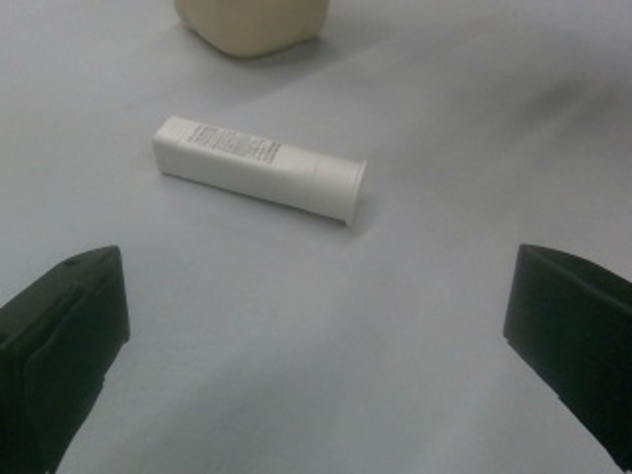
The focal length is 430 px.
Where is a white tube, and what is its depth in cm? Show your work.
Location: (259, 168)
Endpoints: (153, 143), (358, 194)
Apparent span = sqrt((358 - 153)^2 + (194 - 143)^2) = 211 px
Physical span ≈ 8.8 cm
Depth = focal length * physical span / apparent span = 430 * 8.8 / 211 = 17.9 cm
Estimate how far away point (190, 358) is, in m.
0.140
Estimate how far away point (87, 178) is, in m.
0.189
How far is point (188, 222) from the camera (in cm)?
17.7
